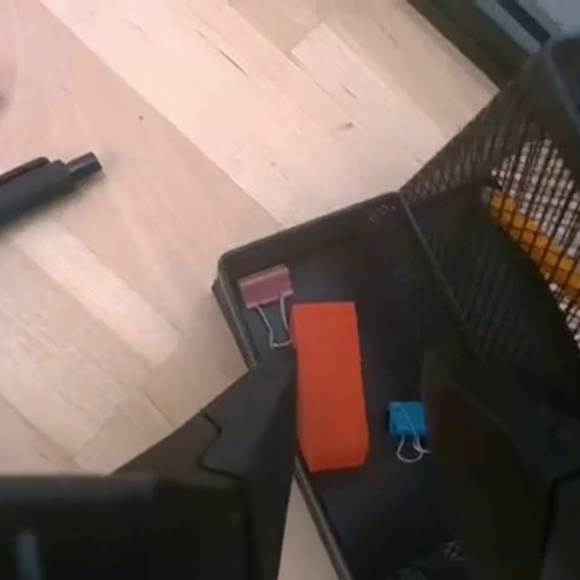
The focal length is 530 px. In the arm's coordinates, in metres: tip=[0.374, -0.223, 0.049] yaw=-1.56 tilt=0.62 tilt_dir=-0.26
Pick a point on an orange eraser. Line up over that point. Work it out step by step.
Orange eraser: pixel (331, 384)
Spot straight below the gripper: (313, 386)
Offset right in the picture ≈ 0.005 m
Offset up in the picture ≈ 0.001 m
Picture right, in the arm's axes = (cos(yaw), sin(yaw)) = (cos(-1.56), sin(-1.56)) = (0.011, -1.000)
Picture up, in the arm's axes = (-sin(yaw), cos(yaw)) = (1.000, 0.011)
Move = offset right × picture right + offset up × picture up = 0.005 × (0.011, -1.000) + 0.001 × (1.000, 0.011) = (0.001, -0.005) m
New position = tip + move = (0.374, -0.223) + (0.001, -0.005) = (0.375, -0.228) m
Distance to move = √(0.001² + (-0.005)²) = 0.005 m
Lined up before moving (within 0.02 m)? 0.005 < 0.02, so yes
